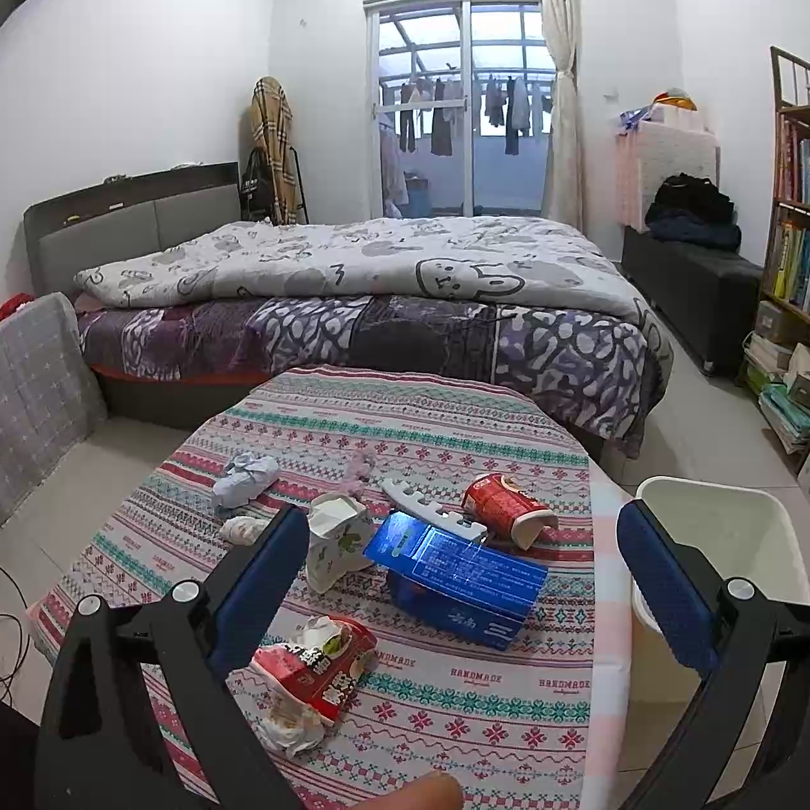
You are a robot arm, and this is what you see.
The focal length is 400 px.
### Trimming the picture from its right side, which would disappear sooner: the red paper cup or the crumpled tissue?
the red paper cup

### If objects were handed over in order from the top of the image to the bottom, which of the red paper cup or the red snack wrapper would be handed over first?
the red paper cup

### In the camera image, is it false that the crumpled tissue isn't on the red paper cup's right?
no

